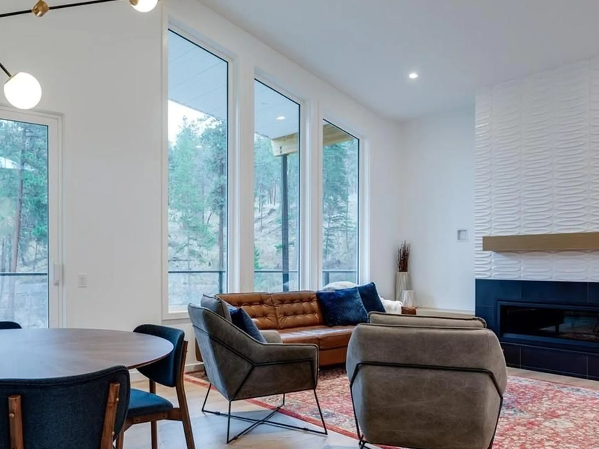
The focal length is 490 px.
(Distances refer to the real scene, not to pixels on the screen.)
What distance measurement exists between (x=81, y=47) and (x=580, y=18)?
4.37 m

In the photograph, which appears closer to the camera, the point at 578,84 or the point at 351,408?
the point at 351,408

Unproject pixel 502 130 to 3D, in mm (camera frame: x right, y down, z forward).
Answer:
(2207, -1020, 6075)

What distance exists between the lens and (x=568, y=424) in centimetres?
365

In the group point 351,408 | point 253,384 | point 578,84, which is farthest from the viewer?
point 578,84

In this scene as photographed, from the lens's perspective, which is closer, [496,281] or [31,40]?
[31,40]

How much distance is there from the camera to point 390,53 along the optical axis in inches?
230

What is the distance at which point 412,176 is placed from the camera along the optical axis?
306 inches

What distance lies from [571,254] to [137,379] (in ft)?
14.7

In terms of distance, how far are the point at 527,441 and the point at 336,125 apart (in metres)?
4.69

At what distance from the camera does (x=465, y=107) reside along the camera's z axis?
721 cm

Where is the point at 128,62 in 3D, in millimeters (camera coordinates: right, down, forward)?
(-1631, -1520, 4547)

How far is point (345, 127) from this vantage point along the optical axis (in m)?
7.07

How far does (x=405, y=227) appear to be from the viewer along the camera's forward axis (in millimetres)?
7732

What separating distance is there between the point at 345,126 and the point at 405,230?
1.86m

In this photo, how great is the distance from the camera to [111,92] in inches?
173

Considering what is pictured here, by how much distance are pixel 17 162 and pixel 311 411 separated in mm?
3106

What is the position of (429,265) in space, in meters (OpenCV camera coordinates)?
(1.79, 0.63, 7.41)

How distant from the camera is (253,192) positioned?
5.63 m

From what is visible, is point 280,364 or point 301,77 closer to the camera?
point 280,364

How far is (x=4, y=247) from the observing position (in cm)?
366

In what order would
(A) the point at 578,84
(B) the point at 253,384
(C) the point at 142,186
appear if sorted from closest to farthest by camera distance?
(B) the point at 253,384 < (C) the point at 142,186 < (A) the point at 578,84

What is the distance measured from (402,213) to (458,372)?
18.6 ft
